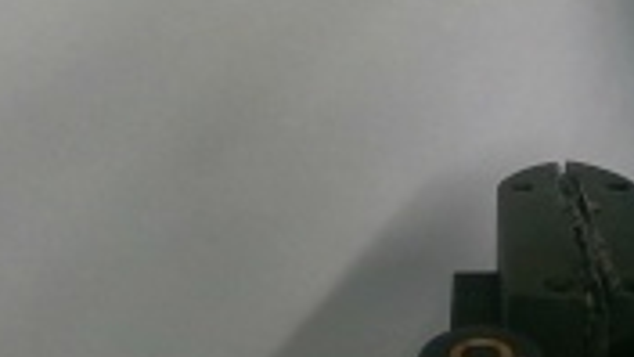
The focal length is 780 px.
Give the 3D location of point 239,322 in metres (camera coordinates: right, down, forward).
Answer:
(-0.010, 0.020, 0.113)

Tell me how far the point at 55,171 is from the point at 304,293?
0.131 feet

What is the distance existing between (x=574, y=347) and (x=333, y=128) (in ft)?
0.202

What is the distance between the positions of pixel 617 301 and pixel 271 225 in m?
0.060

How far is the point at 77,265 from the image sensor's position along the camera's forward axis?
0.386 ft

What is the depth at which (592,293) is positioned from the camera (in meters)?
0.071

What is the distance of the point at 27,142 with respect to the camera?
125mm

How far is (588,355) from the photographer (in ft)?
0.227

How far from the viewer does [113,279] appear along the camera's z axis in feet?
0.382

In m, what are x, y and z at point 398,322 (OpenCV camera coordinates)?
(0.012, 0.021, 0.112)

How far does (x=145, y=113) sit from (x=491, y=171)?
0.173 ft

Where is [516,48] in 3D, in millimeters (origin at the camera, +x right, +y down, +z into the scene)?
(33, -21, 125)

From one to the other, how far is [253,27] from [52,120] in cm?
3.3

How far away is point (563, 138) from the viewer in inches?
4.69

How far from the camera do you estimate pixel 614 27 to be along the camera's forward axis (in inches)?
4.91

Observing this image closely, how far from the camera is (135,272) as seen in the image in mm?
117

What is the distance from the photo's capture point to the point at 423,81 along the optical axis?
4.88 inches
